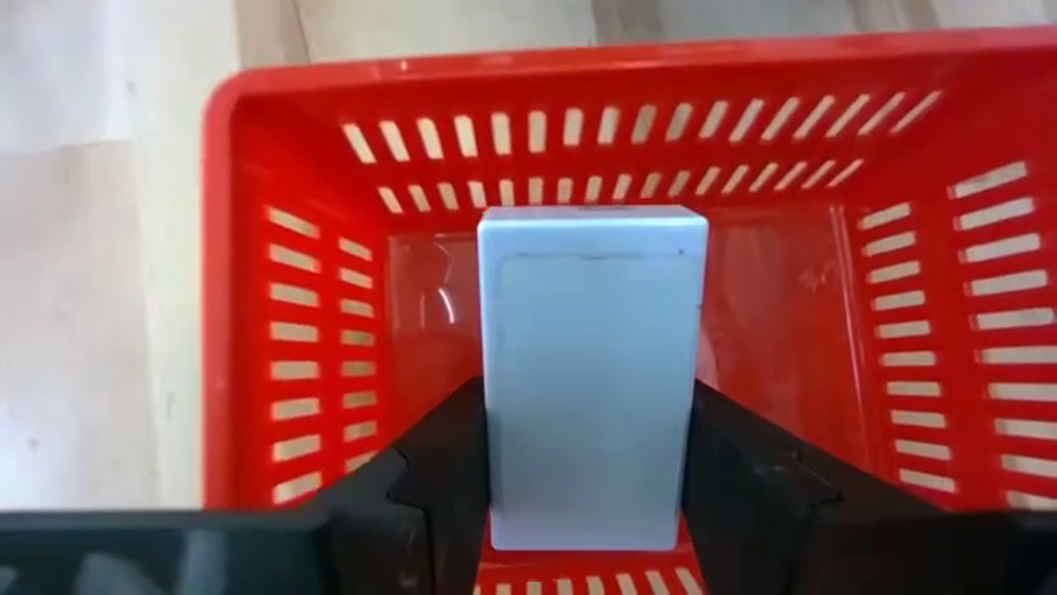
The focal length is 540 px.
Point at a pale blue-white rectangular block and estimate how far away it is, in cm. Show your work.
Pixel: (590, 379)
Edges: (484, 379), (694, 379)
Apparent size = 694 − 484 = 210 px
Actual size ≈ 3.3 cm
Distance from the camera = focal length × actual size ÷ apparent size = 540 × 3.3 ÷ 210 = 8.5 cm
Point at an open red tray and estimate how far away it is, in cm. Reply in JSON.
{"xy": [298, 331], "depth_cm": 9.7}
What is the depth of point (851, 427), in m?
0.130
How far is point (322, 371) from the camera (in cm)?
10.4
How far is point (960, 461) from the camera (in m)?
0.115
